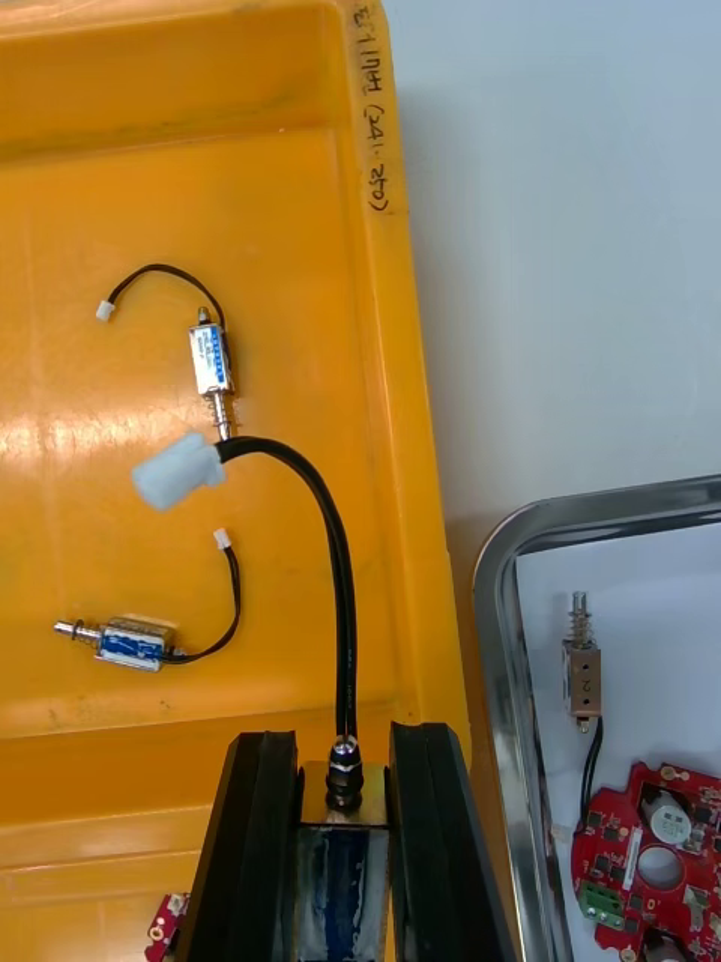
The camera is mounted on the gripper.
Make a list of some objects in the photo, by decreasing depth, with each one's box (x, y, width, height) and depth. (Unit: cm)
1. yellow plastic tray: [0, 0, 469, 962], 27.4 cm
2. red circuit board: [571, 764, 150, 198], 26.4 cm
3. red circuit board: [144, 893, 45, 69], 26.0 cm
4. metal tray: [473, 475, 248, 487], 24.1 cm

